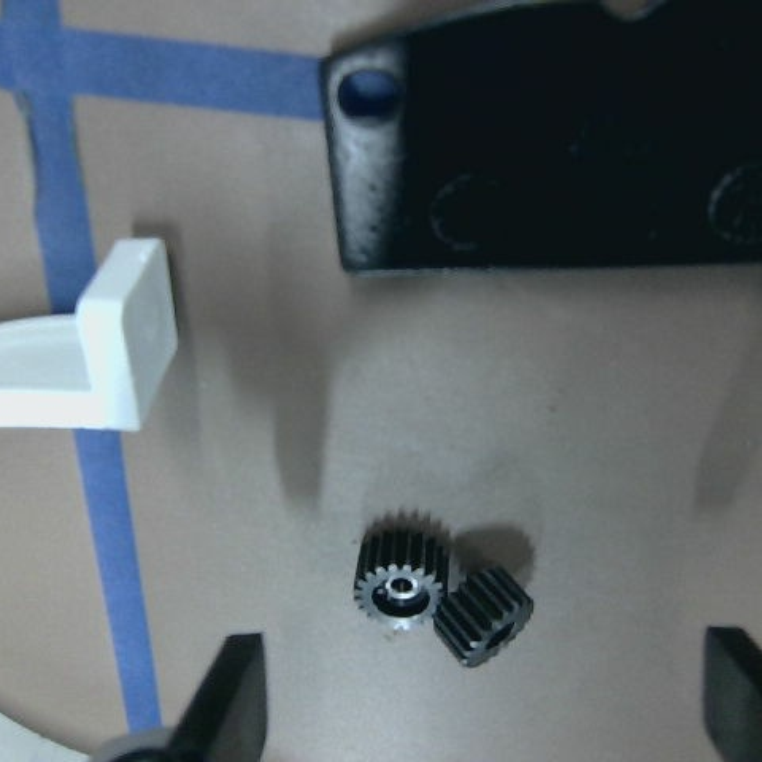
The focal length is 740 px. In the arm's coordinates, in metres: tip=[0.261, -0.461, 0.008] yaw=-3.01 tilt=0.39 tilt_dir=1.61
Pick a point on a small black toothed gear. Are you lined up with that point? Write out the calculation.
Small black toothed gear: at (405, 586)
Where the gripper would land: (480, 637)
Offset right in the picture ≈ -0.017 m
Offset up in the picture ≈ 0.006 m
Picture right, in the arm's axes = (cos(yaw), sin(yaw)) = (cos(-3.01), sin(-3.01)) = (-0.991, -0.131)
Picture up, in the arm's axes = (-sin(yaw), cos(yaw)) = (0.131, -0.991)
Move = offset right · picture right + offset up · picture up = -0.017 · (-0.991, -0.131) + 0.006 · (0.131, -0.991) = (0.018, -0.004) m
Target = tip + move = (0.261, -0.461) + (0.018, -0.004) = (0.279, -0.465) m
Distance to move = √(0.018² + (-0.004)²) = 0.018 m
Lined up (within 0.02 m)? 0.018 < 0.02, so yes
